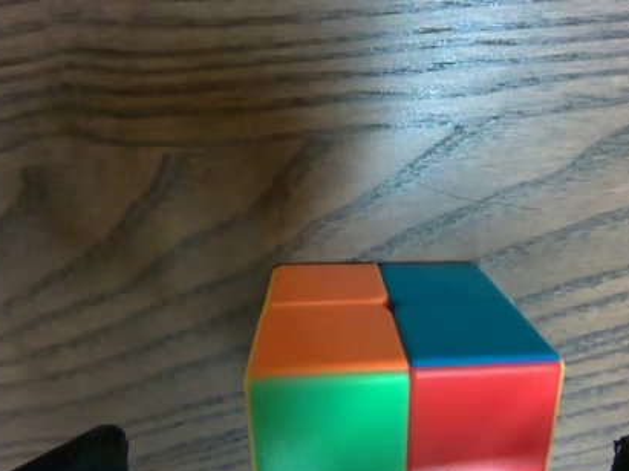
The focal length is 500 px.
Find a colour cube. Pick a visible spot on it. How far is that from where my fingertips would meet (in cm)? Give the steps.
Where the fingertips would meet: at (368, 452), depth ~ 9.5 cm
Colour cube: at (403, 380), depth ~ 7.7 cm
Ahead = object depth - fingertip depth = 7.7 - 9.5 = -1.8 cm
Right of the fingertips ~ 0.6 cm
Down from the fingertips ~ -1.8 cm
Distance = sqrt(ahead**2 + right**2 + down**2) = sqrt((-1.8)**2 + 0.6**2 + (-1.8)**2) = 2.6 cm
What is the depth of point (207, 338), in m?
0.126
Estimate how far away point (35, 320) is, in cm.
12.1
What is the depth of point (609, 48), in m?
0.110
